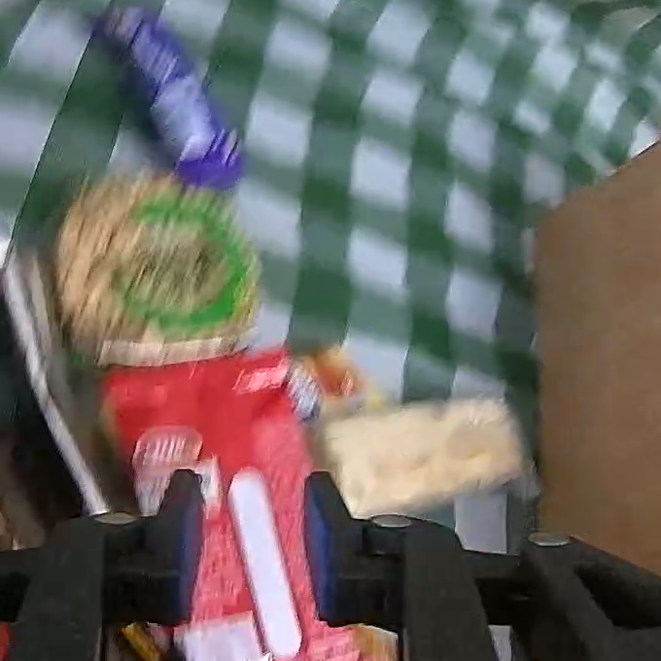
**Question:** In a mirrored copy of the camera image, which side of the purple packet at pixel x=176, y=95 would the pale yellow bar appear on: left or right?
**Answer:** left

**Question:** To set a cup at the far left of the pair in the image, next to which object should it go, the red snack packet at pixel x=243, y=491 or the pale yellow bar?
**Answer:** the red snack packet

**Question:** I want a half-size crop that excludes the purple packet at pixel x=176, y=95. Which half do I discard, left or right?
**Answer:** left

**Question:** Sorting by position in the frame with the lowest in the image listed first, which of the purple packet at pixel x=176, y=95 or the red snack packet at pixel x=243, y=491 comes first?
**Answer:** the red snack packet

